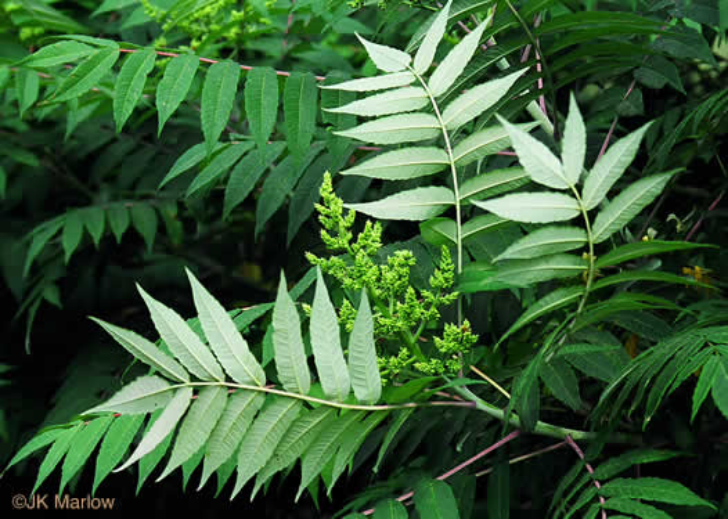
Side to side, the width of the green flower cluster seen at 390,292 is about 91 mm.
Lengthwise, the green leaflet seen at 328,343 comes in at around 89 mm.
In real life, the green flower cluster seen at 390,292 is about 159 mm long.
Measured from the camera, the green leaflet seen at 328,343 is 763 mm away.
